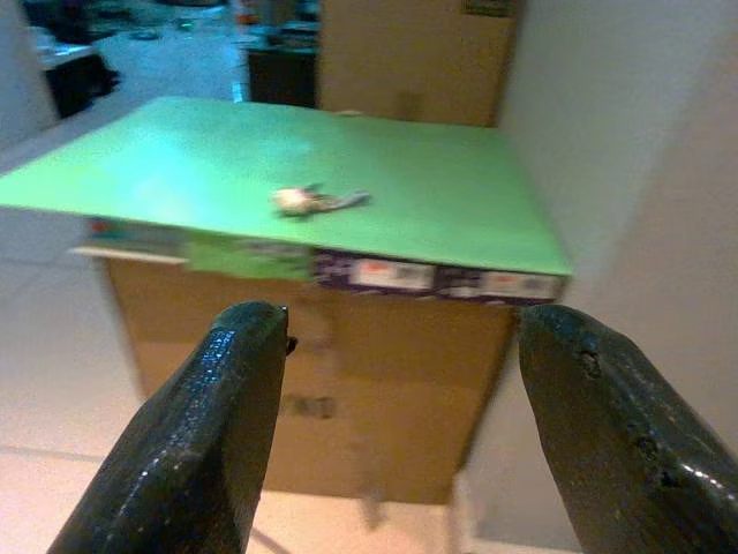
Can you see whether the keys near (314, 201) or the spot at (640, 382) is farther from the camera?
the keys near (314, 201)
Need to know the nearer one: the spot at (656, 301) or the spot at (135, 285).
the spot at (656, 301)
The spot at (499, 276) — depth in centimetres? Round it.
around 46 centimetres
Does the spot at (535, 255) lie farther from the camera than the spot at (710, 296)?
yes
